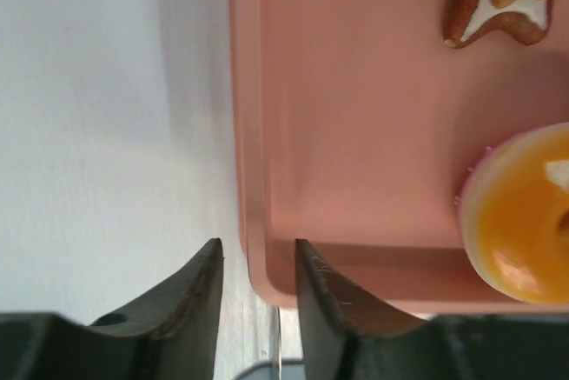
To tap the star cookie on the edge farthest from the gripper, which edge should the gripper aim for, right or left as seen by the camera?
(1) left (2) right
(2)
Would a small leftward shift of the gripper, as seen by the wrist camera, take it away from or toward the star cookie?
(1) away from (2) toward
(1)
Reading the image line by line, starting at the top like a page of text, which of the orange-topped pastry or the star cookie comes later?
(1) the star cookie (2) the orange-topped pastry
(2)
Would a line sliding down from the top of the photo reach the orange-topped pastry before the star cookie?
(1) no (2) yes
(1)
